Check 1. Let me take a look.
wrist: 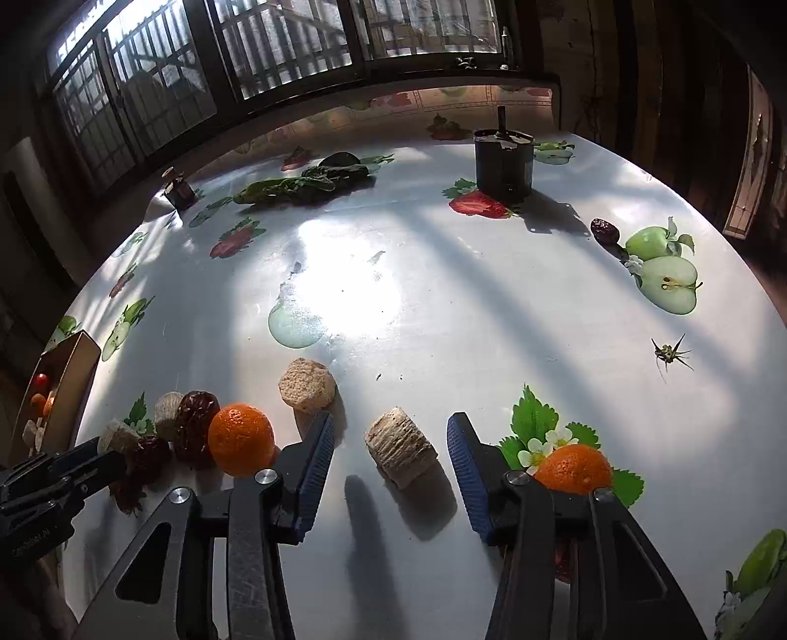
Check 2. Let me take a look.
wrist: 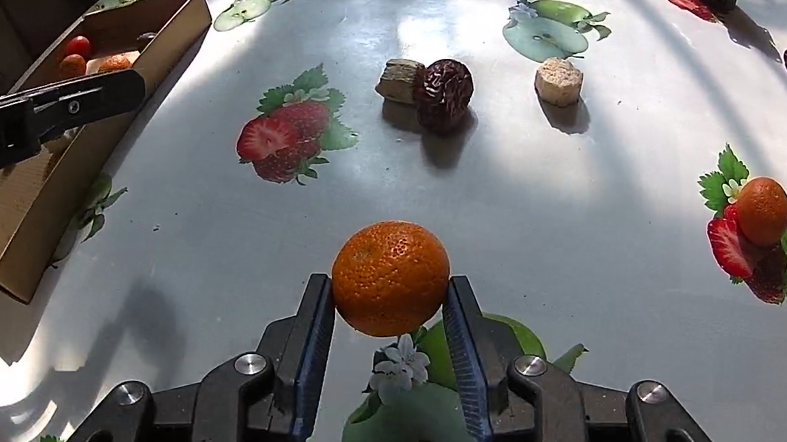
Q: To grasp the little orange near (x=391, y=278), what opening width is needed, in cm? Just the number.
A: 3.3
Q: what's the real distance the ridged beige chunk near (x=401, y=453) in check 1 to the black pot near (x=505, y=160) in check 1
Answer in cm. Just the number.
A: 25.4
